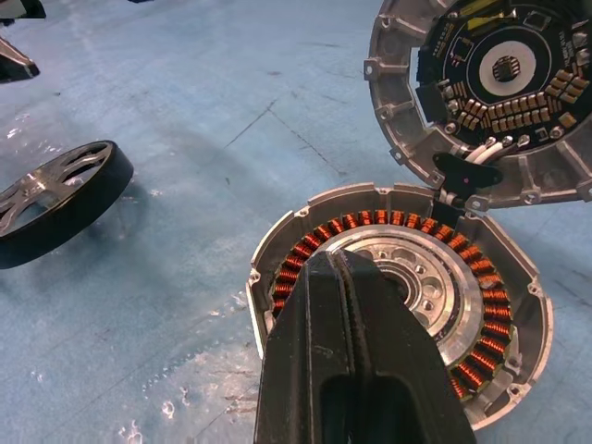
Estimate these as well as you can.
What's the depth to the point at [26, 157]? Roughly is fine. Tell me briefly.
Approximately 267 mm.
What's the depth to the coils at [481, 342]? Roughly is fine. Tell me briefly.
Approximately 114 mm.
What's the depth to the point at [556, 365]? Roughly is fine. Tell me briefly.
Approximately 131 mm.
What's the depth to the point at [182, 194]? Roughly is fine. Tell me briefly.
Approximately 214 mm.
What's the depth to the point at [400, 286]? Roughly is fine. Tell me briefly.
Approximately 132 mm.
